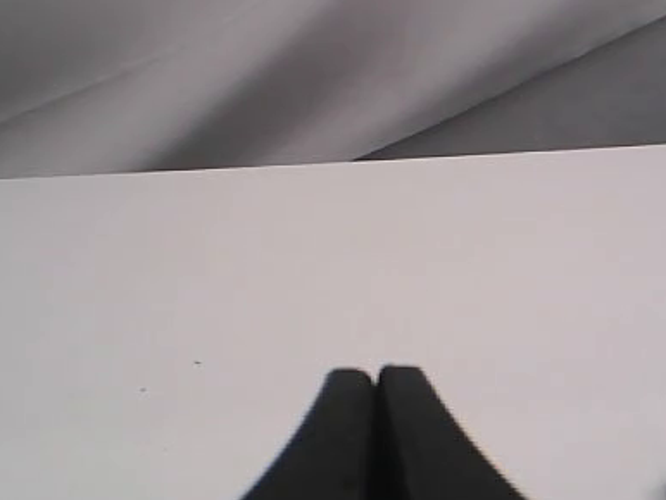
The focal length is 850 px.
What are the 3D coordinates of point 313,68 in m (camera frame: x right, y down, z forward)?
(-0.019, -0.178, 0.826)

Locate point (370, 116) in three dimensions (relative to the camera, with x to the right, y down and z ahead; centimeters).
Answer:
(3.8, -13.6, 86.1)

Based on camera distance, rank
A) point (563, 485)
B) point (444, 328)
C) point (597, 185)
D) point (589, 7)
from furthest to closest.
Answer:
point (589, 7)
point (597, 185)
point (444, 328)
point (563, 485)

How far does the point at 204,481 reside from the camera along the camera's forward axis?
1.255 feet

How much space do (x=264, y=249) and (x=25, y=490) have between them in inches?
8.46

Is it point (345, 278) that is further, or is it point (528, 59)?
point (528, 59)

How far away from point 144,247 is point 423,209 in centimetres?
18.7

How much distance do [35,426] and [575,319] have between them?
282mm

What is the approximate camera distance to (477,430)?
394 mm

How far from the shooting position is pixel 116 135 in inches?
33.45

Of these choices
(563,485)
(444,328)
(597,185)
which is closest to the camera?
(563,485)

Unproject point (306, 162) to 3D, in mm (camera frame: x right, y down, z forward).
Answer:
(-27, -90, 876)

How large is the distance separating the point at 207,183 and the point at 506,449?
1.089 ft

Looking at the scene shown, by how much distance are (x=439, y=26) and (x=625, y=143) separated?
22.9 cm

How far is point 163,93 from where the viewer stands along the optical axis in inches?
32.69

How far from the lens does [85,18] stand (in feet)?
2.597

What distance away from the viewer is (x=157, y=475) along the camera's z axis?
0.389 metres

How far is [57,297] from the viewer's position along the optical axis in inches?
20.43

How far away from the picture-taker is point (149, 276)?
532 mm

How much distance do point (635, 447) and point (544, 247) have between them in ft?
0.565

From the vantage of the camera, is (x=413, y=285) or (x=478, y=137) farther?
(x=478, y=137)

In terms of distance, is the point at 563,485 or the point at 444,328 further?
the point at 444,328

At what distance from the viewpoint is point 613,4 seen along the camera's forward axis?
79.1 cm
